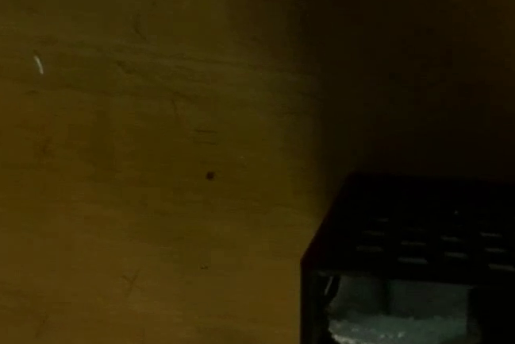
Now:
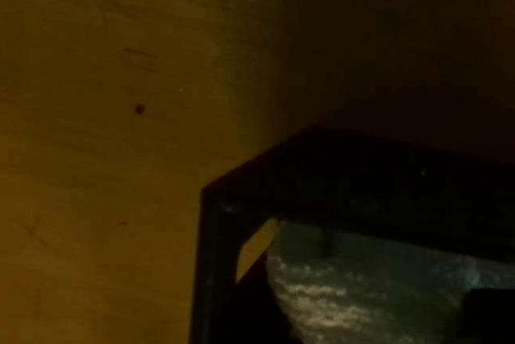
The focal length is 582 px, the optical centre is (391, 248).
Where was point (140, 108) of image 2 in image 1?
[210, 174]
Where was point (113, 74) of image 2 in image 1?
[187, 150]
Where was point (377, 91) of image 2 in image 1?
[401, 139]
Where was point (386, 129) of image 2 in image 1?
[412, 168]
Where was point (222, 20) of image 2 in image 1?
[270, 98]
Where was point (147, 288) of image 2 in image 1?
[230, 317]
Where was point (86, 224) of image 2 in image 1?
[175, 271]
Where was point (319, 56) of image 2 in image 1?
[351, 116]
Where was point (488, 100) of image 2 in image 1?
[493, 135]
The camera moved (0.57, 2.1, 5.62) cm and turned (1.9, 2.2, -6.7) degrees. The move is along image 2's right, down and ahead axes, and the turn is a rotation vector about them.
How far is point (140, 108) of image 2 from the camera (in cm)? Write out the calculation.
Same point in image 1: (210, 174)
Lens distortion: small
Corrected for the turn = (210, 174) rotated by (-1.9, -2.2, 6.7) degrees = (195, 171)
Disparity in y = 171 - 108 = 63 px
Pixels from centre = 171 - 248 = -77 px
Depth = (focal length * move down - pixels from centre * move ahead) / disparity = (582 * 2.1 - (-77) * 5.62) / 63 = (1222.2 - (-432.74)) / 63 = 1654.94 / 63 = 26.3 cm
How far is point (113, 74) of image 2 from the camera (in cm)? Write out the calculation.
Same point in image 1: (187, 150)
Lens distortion: small
Corrected for the turn = (187, 150) rotated by (-1.9, -2.2, 6.7) degrees = (175, 144)
Disparity in y = 144 - 74 = 70 px
Pixels from centre = 144 - 248 = -104 px
Depth = (focal length * move down - pixels from centre * move ahead) / disparity = (582 * 2.1 - (-104) * 5.62) / 70 = (1222.2 - (-584.48)) / 70 = 1806.68 / 70 = 25.8 cm
